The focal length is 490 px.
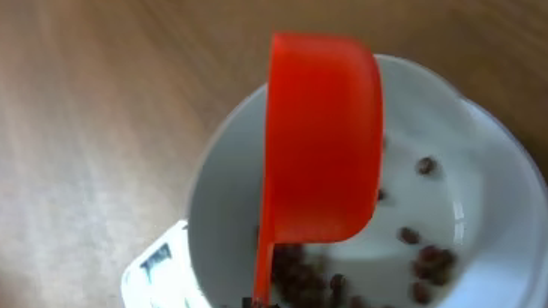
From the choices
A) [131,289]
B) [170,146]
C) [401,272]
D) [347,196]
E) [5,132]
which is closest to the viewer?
[347,196]

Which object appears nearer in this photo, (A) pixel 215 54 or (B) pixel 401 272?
(B) pixel 401 272

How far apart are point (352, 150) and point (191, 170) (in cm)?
24.4

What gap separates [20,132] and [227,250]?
351mm

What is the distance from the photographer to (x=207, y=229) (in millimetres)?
207

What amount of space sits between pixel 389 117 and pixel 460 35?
4.11 inches

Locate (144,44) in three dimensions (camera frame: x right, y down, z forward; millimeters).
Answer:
(-116, -98, 437)

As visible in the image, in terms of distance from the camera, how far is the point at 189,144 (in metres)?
0.35

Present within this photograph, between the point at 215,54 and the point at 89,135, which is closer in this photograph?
the point at 215,54

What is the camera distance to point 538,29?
0.870 feet

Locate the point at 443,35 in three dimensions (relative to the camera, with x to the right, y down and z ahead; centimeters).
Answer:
(10.1, -7.1, 29.2)

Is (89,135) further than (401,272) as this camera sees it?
Yes

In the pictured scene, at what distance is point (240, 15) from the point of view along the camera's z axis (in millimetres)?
389

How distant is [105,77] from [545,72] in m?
0.35

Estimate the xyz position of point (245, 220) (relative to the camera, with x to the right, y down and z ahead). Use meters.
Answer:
(-0.013, 0.030, 0.222)

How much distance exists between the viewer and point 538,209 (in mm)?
191

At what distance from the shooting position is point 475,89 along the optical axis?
0.875ft

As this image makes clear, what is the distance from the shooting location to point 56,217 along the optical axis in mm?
386

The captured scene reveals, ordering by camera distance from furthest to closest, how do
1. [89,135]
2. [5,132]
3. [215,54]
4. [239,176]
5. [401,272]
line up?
1. [5,132]
2. [89,135]
3. [215,54]
4. [239,176]
5. [401,272]

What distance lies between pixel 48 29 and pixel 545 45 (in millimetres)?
491

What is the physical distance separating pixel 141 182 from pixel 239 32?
0.14 meters

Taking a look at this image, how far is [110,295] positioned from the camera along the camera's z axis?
0.32 metres

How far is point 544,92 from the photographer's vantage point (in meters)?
0.25
